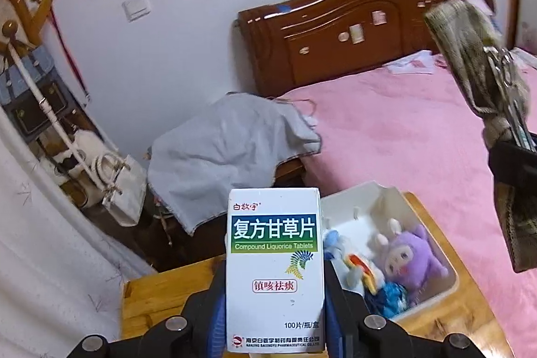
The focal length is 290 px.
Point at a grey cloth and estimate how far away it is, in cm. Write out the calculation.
Pixel: (225, 151)
Endpoints: (157, 197), (298, 109)
Size in the image = sqrt((298 - 157)**2 + (197 - 109)**2) = 166 px
Physical size ~ 53.4 cm
Distance from the camera = focal length * physical size / size in the image = 290 * 53.4 / 166 = 93.3 cm
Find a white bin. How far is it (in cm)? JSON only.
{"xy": [393, 202], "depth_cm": 49.0}
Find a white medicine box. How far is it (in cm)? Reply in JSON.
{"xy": [274, 269], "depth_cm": 9.8}
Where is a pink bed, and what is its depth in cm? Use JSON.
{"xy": [435, 137], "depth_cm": 83.0}
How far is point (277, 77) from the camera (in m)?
1.091
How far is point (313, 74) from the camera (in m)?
1.130
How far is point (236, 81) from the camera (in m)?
1.149
